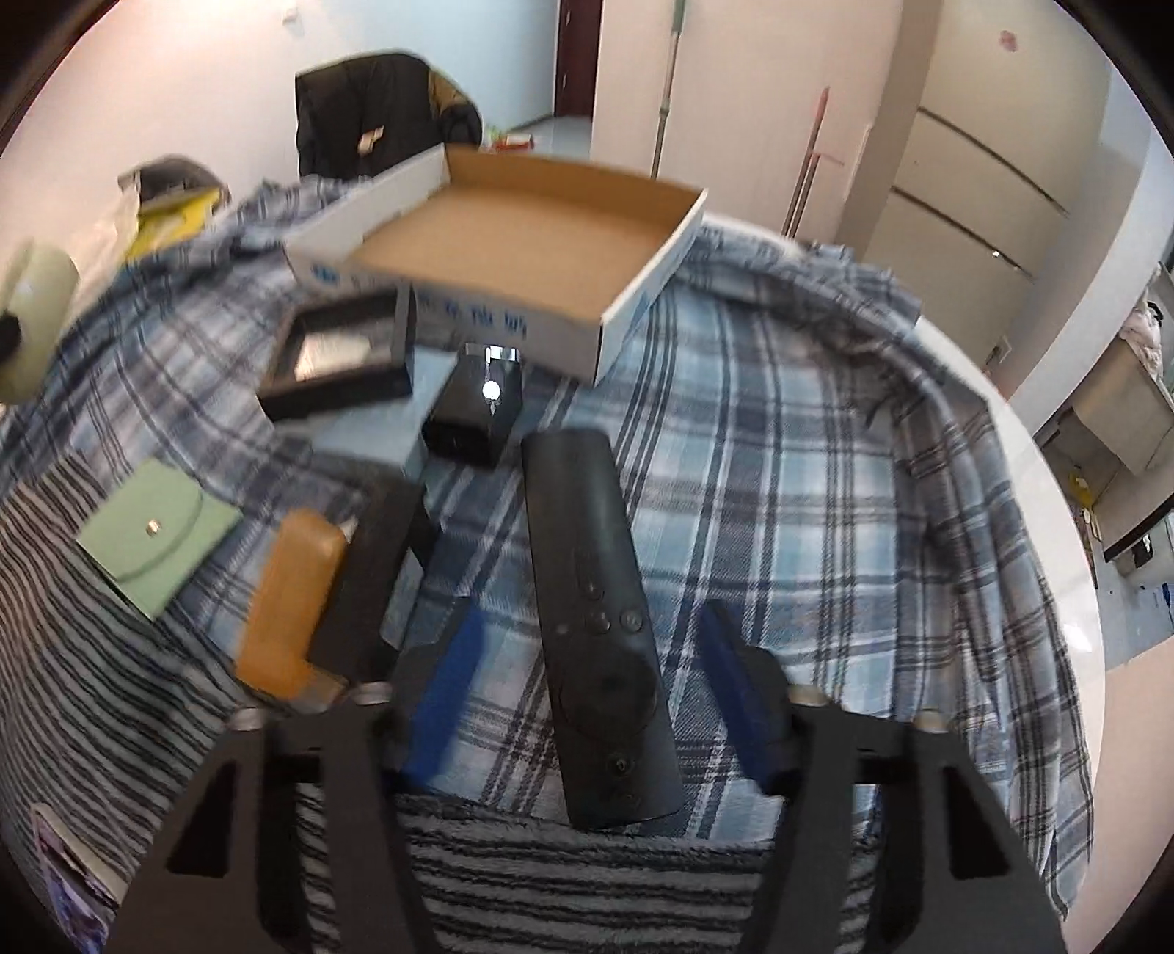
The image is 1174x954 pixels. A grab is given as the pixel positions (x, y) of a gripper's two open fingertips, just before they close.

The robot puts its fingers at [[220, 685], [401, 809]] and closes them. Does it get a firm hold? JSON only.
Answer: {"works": false, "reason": "slips"}

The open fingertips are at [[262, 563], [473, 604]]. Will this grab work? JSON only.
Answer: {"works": true}

